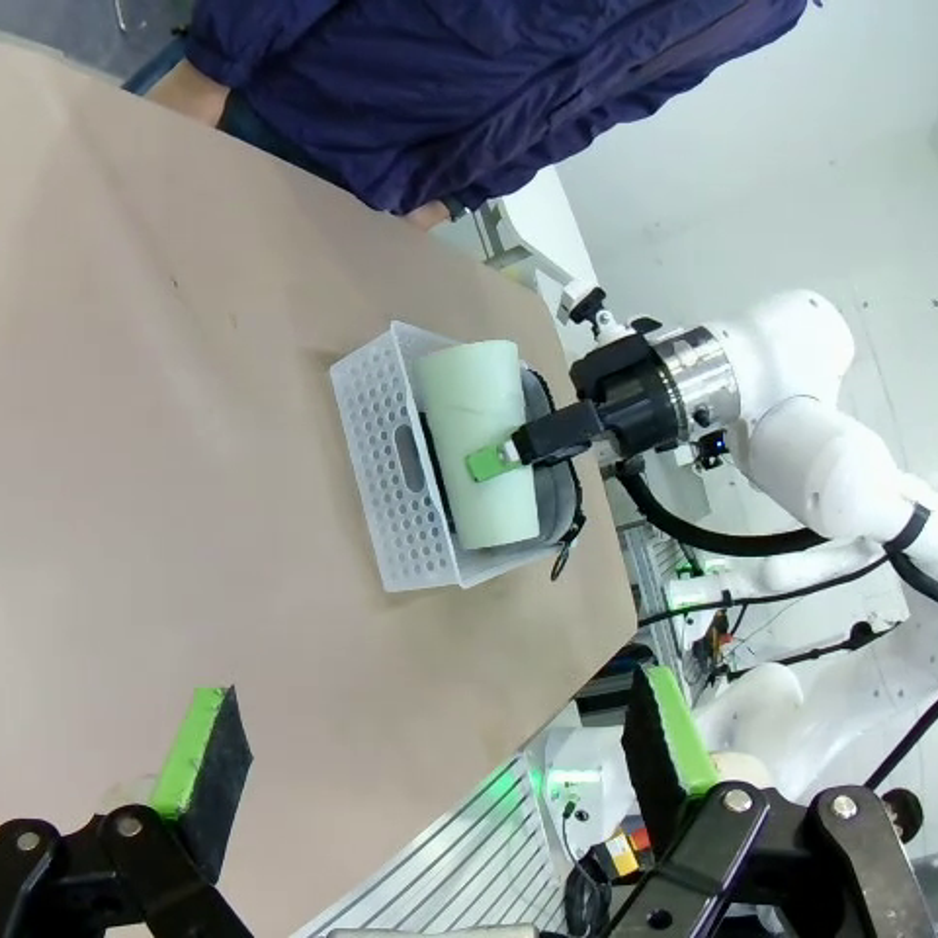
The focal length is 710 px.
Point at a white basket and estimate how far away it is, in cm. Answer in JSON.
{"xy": [417, 548], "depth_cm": 53.5}
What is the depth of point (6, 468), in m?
0.323
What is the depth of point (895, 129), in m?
2.296
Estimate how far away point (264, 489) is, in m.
0.480
